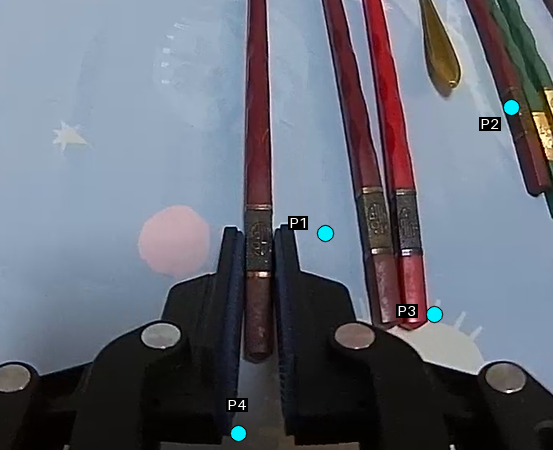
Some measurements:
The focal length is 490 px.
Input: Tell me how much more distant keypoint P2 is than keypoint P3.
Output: 25 mm.
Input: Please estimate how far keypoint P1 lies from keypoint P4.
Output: Approximately 59 mm.
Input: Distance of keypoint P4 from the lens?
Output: The camera is 116 mm from keypoint P4.
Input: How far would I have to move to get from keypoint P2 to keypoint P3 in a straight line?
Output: Just about 81 mm.
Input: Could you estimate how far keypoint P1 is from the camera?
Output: Around 137 mm.
